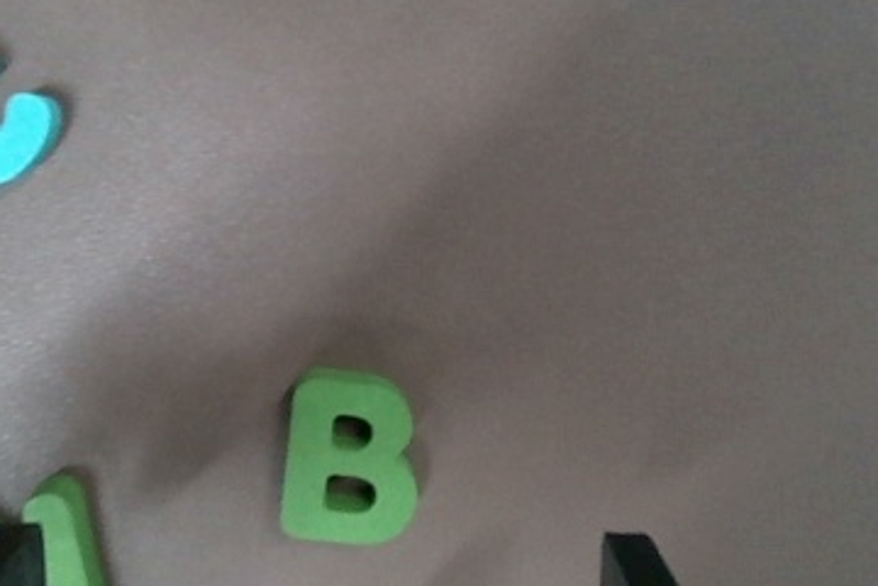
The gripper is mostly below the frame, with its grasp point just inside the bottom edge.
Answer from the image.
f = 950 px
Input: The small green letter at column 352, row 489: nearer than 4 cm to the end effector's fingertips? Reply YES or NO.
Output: YES
